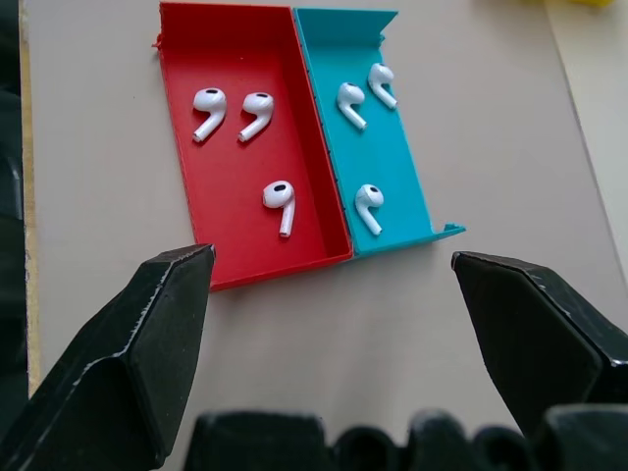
1. How far does the camera sit from the spot at (135, 78)?
A: 21.5cm
B: 129.7cm
C: 71.2cm
D: 39.1cm
A: 21.5cm
2. Is the distance from the camera to the spot at (342, 162) smaller than the distance from the camera to the spot at (281, 392)?
A: Yes
B: No
B: No
3. What's the range from the camera to the spot at (326, 343)?
A: 21.0cm
B: 32.1cm
A: 21.0cm
4. Let me check the distance from the spot at (135, 78) to the spot at (326, 343).
A: 9.1cm
B: 18.0cm
B: 18.0cm
5. In this picture, how far from the camera is the spot at (201, 120)?
A: 33.8cm
B: 21.7cm
C: 52.4cm
B: 21.7cm
6. what is distance between the spot at (367, 386) and the spot at (201, 120)
A: 8.9cm
B: 17.4cm
C: 33.9cm
B: 17.4cm
7. The spot at (342, 162) to the spot at (235, 157), how far?
A: 6.6cm
B: 14.1cm
A: 6.6cm
8. Guess how far the spot at (235, 157) is from the lens.
A: 21.9cm
B: 37.7cm
A: 21.9cm
